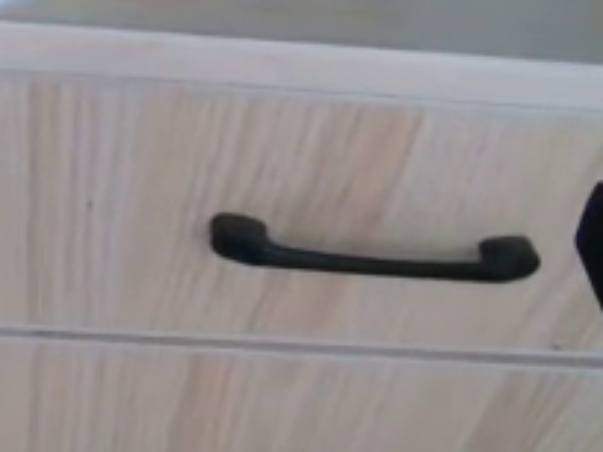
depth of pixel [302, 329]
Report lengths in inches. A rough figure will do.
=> approximately 19in
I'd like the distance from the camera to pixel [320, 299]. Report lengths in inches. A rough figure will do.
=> approximately 18in
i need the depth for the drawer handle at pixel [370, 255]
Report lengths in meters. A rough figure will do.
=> approximately 0.44m
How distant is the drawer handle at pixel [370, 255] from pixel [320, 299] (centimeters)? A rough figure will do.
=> approximately 3cm
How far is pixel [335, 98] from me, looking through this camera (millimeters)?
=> approximately 385mm
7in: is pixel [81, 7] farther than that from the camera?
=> yes
